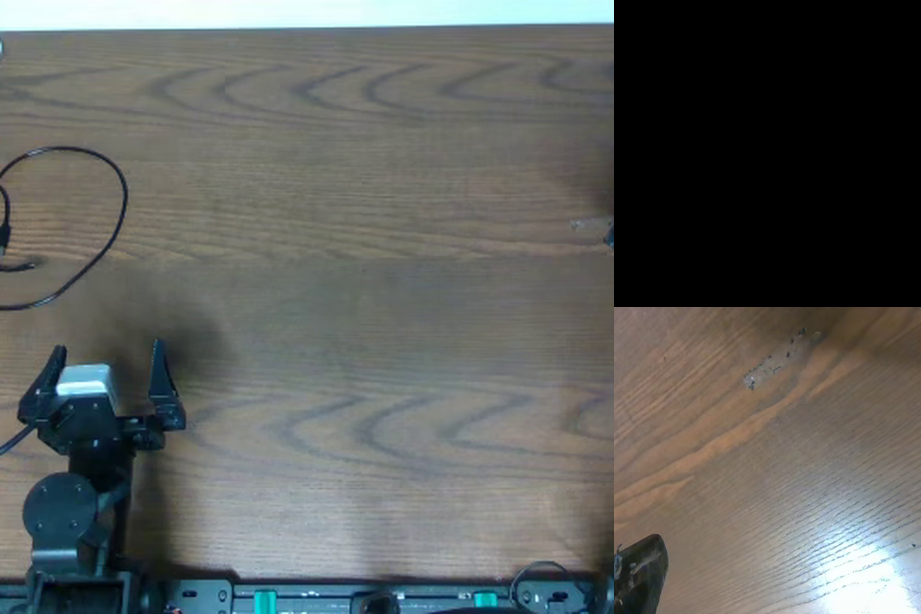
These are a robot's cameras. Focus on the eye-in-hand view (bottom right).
Along the gripper's pointing direction, the pale scuff at column 775, row 365 lies ahead of the fingertips by 19.2 centimeters.
The gripper, to aim squarely at the pale scuff at column 775, row 365, must move in the image up.
Aligning the TCP with the pale scuff at column 775, row 365 requires a shift to the left.
